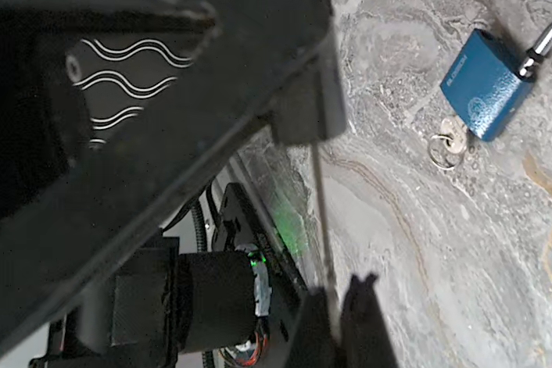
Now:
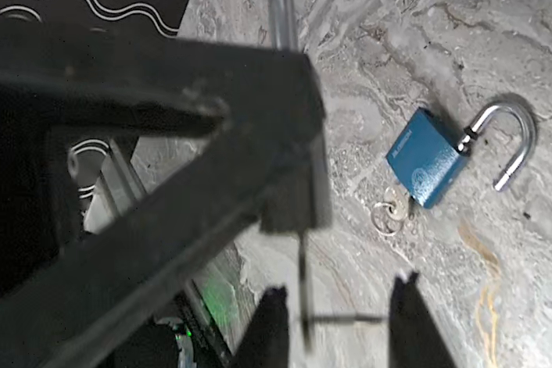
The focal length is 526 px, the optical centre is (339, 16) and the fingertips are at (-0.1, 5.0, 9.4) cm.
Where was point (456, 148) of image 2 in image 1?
[517, 73]
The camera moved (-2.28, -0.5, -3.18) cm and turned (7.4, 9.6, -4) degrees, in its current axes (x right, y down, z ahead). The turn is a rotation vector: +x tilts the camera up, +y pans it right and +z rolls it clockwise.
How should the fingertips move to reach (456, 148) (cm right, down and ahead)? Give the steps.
Match in image 1: (517, 73)
Lens distortion: small
Corrected for the turn = (517, 73) rotated by (-7.4, -9.6, 4) degrees = (420, 149)
Disparity in x = 420 − 456 = -36 px
Pixels from centre = 420 − 339 = 81 px
Depth = (focal length × move right − pixels from centre × move ahead) ÷ disparity = (526 × (-2.28) − 81 × (-3.18)) ÷ (-36) = (-1199.28 − (-257.58)) ÷ (-36) = -941.7 ÷ (-36) = 26.2 cm
Right of the camera ≈ 5.8 cm
Down from the camera ≈ 6.2 cm
Offset = (right, down, depth) − fingertips = (5.8, 6.2, 26.2) − (-0.1, 5.0, 9.4) = (5.9, 1.2, 16.8) cm
Between the fingers? no
